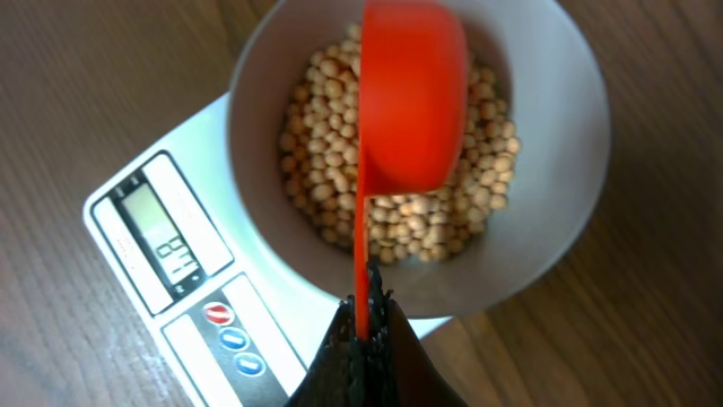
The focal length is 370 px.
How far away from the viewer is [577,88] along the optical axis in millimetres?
114

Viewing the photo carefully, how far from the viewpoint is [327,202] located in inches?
5.80

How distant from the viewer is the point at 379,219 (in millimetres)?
147

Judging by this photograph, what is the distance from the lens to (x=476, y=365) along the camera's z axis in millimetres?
189

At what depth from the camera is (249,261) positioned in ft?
0.578

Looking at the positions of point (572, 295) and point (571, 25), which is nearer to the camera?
point (571, 25)

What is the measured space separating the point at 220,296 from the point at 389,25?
0.472ft

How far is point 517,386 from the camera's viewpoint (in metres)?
0.188

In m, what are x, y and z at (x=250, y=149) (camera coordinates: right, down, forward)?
(-0.038, -0.018, 0.129)

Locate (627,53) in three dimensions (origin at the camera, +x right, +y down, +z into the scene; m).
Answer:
(0.145, -0.080, 0.196)

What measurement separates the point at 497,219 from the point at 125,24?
229 millimetres

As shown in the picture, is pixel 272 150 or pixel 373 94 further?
pixel 272 150

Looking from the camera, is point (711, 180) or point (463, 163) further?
point (711, 180)

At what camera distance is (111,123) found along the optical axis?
8.15 inches

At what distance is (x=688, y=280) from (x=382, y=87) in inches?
7.88

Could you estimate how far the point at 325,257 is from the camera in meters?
0.140

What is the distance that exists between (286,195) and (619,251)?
17.3 centimetres
